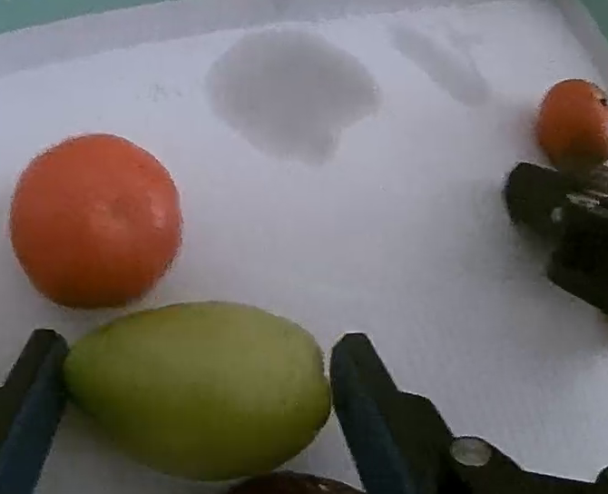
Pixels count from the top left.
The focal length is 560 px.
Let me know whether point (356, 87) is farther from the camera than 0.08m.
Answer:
Yes.
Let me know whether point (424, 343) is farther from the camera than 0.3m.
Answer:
No.
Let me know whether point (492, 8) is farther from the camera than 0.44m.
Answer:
No.
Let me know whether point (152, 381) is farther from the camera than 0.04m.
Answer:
Yes.
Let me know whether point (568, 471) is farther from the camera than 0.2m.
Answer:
No.
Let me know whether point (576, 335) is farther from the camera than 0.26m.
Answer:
No.
